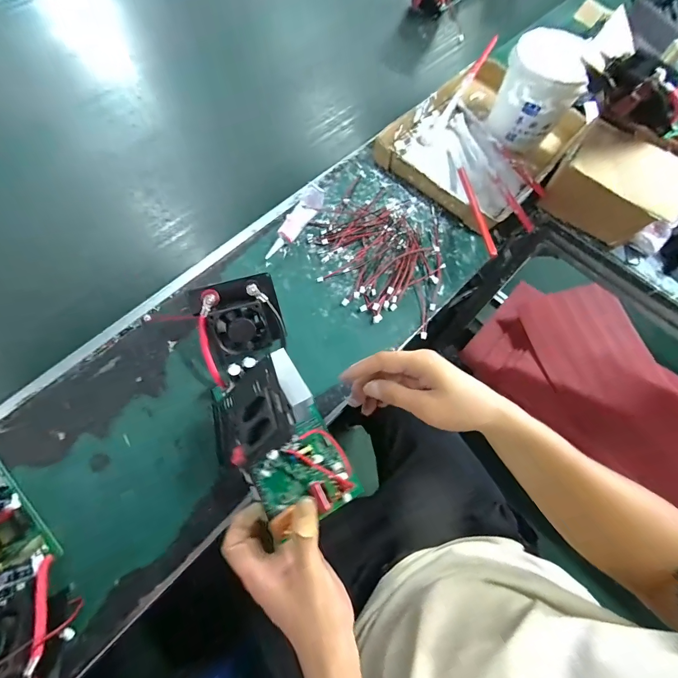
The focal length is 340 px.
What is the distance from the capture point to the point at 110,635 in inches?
13.18

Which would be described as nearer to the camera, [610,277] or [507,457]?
[507,457]

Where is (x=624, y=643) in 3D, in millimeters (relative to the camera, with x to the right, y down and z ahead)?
(214, 228, 256)

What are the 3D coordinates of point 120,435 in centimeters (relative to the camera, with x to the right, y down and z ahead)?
(-25.3, 11.2, 39.7)

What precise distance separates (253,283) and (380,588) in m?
0.399

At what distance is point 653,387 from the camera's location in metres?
0.876

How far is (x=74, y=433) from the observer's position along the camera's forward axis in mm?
393

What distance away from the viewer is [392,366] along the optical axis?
309mm

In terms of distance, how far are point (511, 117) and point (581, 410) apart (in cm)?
71.7

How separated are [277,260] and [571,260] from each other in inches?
18.89

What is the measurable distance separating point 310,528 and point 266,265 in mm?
339

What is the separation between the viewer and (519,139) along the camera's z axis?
0.569 metres

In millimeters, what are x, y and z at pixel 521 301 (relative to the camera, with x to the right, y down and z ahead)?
(524, -108, 984)

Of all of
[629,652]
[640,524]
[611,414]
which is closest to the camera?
[629,652]

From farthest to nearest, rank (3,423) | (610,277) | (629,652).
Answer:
(610,277) → (3,423) → (629,652)

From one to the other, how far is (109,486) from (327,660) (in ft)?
0.929

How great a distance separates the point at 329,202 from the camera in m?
0.530

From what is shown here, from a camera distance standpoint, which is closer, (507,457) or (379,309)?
(507,457)

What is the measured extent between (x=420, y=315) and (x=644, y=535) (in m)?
0.306

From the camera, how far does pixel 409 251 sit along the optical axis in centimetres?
49.1

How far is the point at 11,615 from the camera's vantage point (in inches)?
12.10

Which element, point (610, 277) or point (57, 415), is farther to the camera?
point (610, 277)

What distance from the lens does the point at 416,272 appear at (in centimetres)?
49.3
